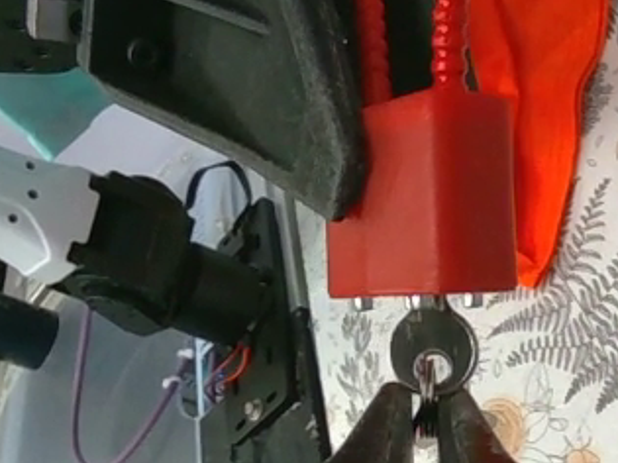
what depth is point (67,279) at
About 543 mm.

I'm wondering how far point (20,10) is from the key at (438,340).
About 217 mm.

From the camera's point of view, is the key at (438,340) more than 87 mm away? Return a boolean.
True

